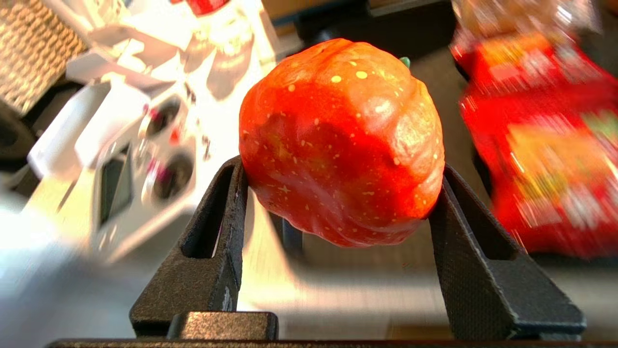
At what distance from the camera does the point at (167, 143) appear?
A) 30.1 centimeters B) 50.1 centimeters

A) 30.1 centimeters

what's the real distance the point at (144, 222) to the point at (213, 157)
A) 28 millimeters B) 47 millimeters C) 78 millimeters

C) 78 millimeters

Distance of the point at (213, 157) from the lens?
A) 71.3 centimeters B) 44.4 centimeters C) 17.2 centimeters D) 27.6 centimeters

D) 27.6 centimeters

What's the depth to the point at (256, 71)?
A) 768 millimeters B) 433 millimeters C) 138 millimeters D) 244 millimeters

B) 433 millimeters

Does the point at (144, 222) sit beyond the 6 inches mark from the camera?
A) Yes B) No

A) Yes

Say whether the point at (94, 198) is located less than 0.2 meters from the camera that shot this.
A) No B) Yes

A) No

